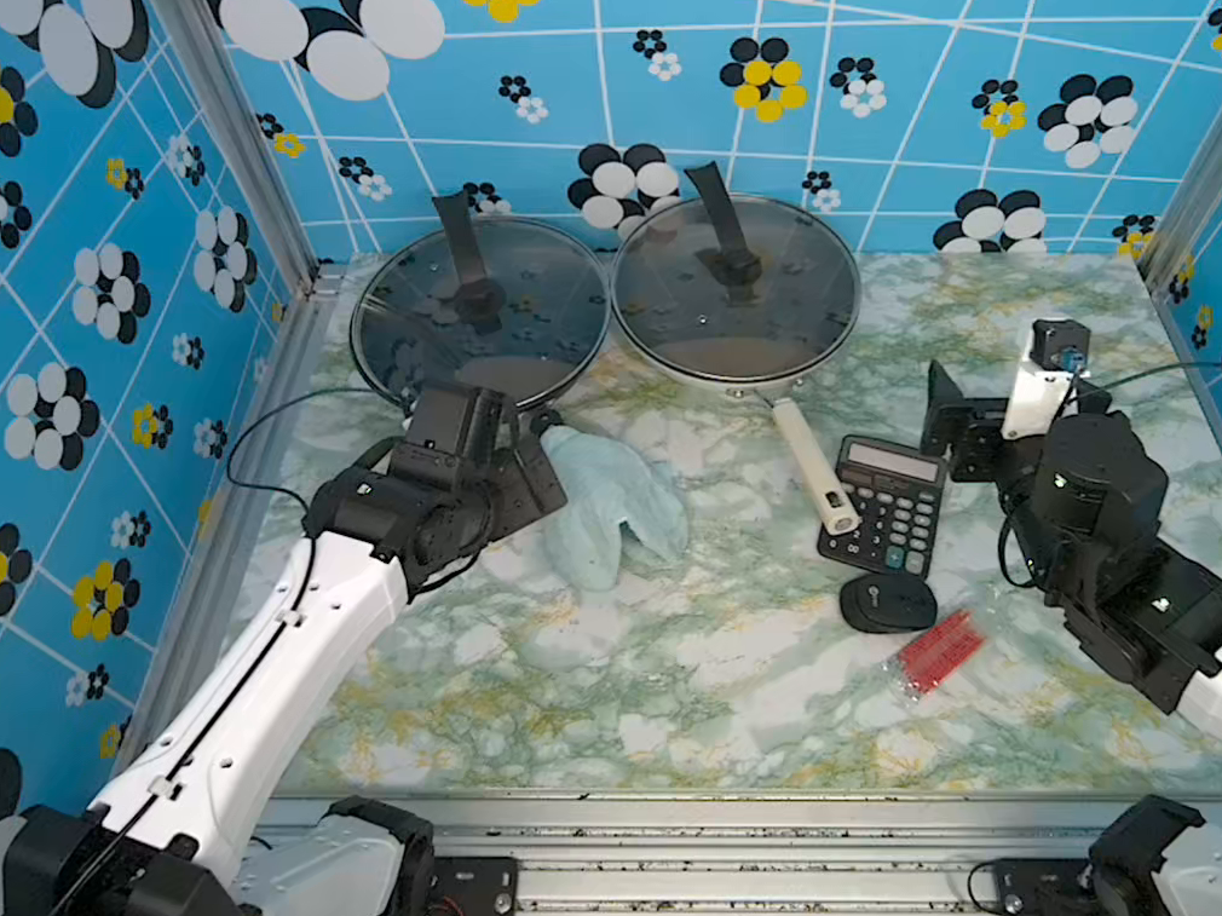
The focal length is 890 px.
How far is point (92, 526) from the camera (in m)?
0.857
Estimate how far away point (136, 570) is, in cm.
89.8
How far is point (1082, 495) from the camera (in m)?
0.534
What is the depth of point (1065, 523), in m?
0.554
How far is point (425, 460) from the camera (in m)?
0.609
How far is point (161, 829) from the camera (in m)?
0.405
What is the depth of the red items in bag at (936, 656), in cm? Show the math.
Opposite edges: (896, 687), (976, 625)
Physical size ≈ 10.4 cm
Size in pixels = sqrt((976 - 896)^2 + (687 - 625)^2) = 101 px
Depth = focal length * physical size / size in pixels = 890 * 10.4 / 101 = 91.6 cm
